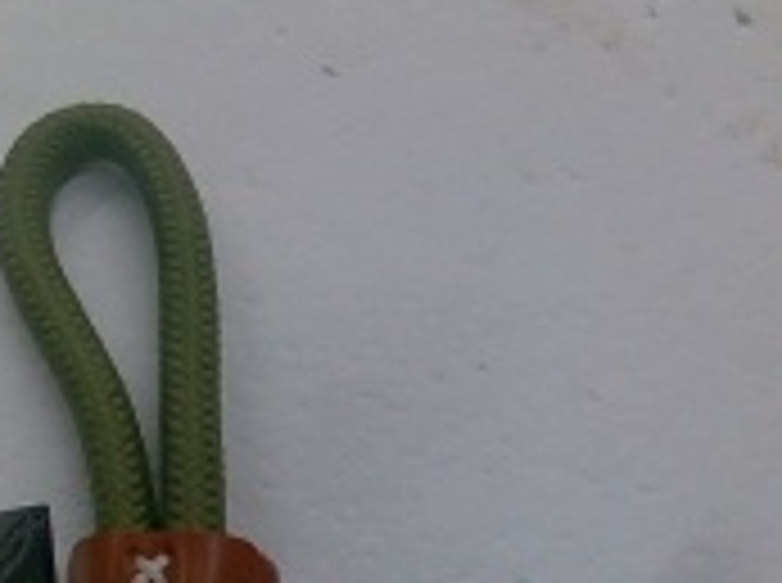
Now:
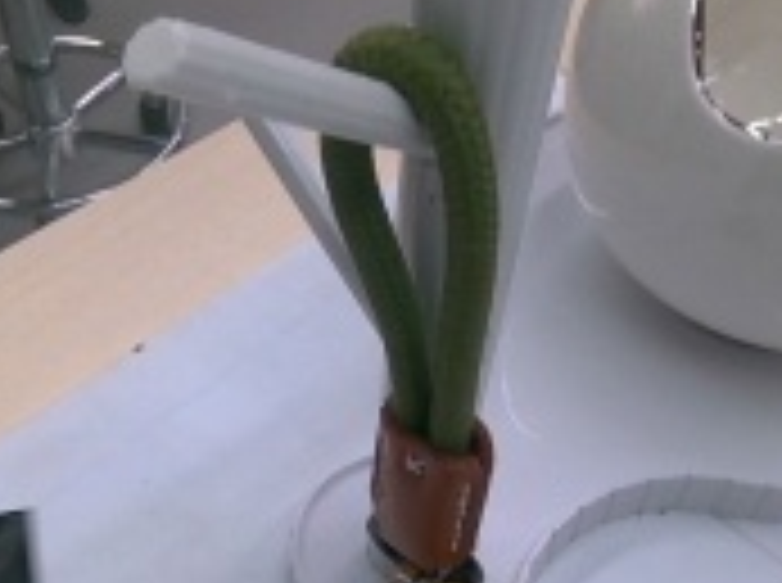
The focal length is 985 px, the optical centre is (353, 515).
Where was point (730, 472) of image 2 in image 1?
out of view
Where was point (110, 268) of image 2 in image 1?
out of view
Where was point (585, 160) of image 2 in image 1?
out of view
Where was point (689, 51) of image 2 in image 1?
out of view
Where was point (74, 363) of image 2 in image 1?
out of view
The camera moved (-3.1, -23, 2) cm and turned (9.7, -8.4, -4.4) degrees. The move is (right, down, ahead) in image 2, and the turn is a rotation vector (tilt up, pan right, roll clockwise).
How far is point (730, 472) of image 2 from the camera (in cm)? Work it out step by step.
In image 1: out of view, so can't triangulate
Depth by eye ≈ 25.2 cm
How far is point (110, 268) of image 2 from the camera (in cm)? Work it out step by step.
In image 1: out of view, so can't triangulate
Depth by eye ≈ 33.3 cm
